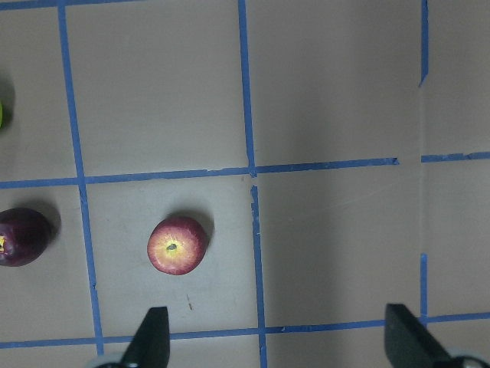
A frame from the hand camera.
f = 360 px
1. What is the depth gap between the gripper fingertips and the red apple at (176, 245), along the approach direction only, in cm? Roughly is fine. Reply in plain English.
In the pointing direction, the distance still to close between the jaws and the red apple at (176, 245) is 28 cm.
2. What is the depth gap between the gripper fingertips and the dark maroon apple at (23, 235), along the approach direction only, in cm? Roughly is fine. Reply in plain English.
In the pointing direction, the distance still to close between the jaws and the dark maroon apple at (23, 235) is 29 cm.
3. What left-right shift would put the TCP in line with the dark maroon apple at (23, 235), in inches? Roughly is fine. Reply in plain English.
The side offset from the fingertips to the dark maroon apple at (23, 235) works out to 12 in left.
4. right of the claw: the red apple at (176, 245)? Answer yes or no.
no
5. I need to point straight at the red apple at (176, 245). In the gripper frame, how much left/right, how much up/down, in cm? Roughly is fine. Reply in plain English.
The alignment correction needed for the red apple at (176, 245) in gripper coordinates is 10 cm left and 5 cm down.
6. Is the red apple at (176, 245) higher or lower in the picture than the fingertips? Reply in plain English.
The red apple at (176, 245) is higher in the picture.
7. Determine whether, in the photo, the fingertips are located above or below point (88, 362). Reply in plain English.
The fingertips appear above point (88, 362) in the photo.
